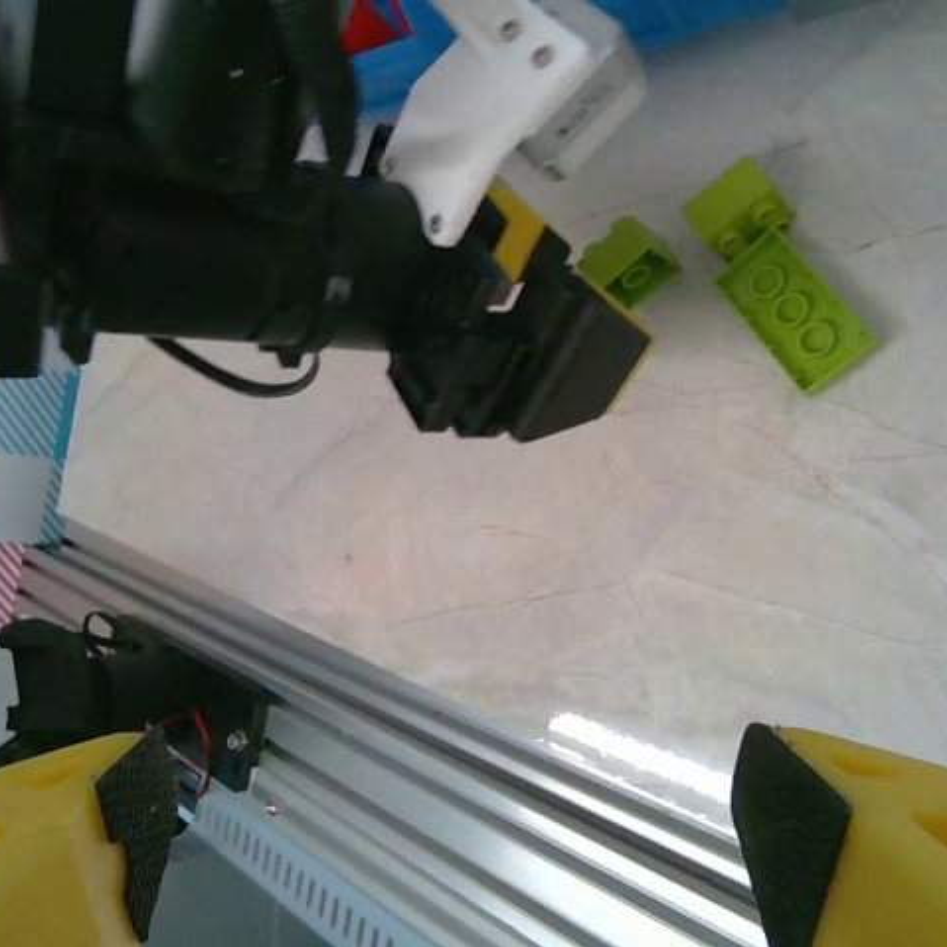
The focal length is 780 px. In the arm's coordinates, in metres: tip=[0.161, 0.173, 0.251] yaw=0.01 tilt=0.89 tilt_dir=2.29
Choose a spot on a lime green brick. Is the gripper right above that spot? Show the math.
Lime green brick: pixel (740, 206)
Going straight down, the gripper lands at: (871, 658)
Gap right in the picture ≈ -0.022 m
Gap up in the picture ≈ 0.171 m
Picture right, in the arm's axes = (cos(yaw), sin(yaw)) = (cos(0.01), sin(0.01)) = (1.000, 0.010)
Picture up, in the arm's axes = (-sin(yaw), cos(yaw)) = (-0.010, 1.000)
Move = gap right · picture right + gap up · picture up = -0.022 · (1.000, 0.010) + 0.171 · (-0.010, 1.000) = (-0.024, 0.171) m
Target = tip + move = (0.161, 0.173) + (-0.024, 0.171) = (0.137, 0.344) m
Length of the move = √((-0.024)² + 0.171²) = 0.173 m
Lined up (within 0.02 m)? 0.173 ≥ 0.02, so no
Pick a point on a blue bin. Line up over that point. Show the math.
Blue bin: pixel (390, 70)
Going straight down, the gripper lands at: (871, 658)
Gap right in the picture ≈ -0.186 m
Gap up in the picture ≈ 0.300 m
Picture right, in the arm's axes = (cos(yaw), sin(yaw)) = (cos(0.01), sin(0.01)) = (1.000, 0.010)
Picture up, in the arm's axes = (-sin(yaw), cos(yaw)) = (-0.010, 1.000)
Move = gap right · picture right + gap up · picture up = -0.186 · (1.000, 0.010) + 0.300 · (-0.010, 1.000) = (-0.189, 0.298) m
Target = tip + move = (0.161, 0.173) + (-0.189, 0.298) = (-0.028, 0.471) m
Length of the move = √((-0.189)² + 0.298²) = 0.353 m
Lined up to begin with (within 0.02 m)? 0.353 ≥ 0.02, so no
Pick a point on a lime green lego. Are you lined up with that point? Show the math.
Lime green lego: pixel (631, 261)
Going straight down, the gripper lands at: (871, 658)
Gap right in the picture ≈ -0.068 m
Gap up in the picture ≈ 0.163 m
Picture right, in the arm's axes = (cos(yaw), sin(yaw)) = (cos(0.01), sin(0.01)) = (1.000, 0.010)
Picture up, in the arm's axes = (-sin(yaw), cos(yaw)) = (-0.010, 1.000)
Move = gap right · picture right + gap up · picture up = -0.068 · (1.000, 0.010) + 0.163 · (-0.010, 1.000) = (-0.070, 0.162) m
Target = tip + move = (0.161, 0.173) + (-0.070, 0.162) = (0.091, 0.335) m
Length of the move = √((-0.070)² + 0.162²) = 0.176 m
Lined up (within 0.02 m)? 0.176 ≥ 0.02, so no
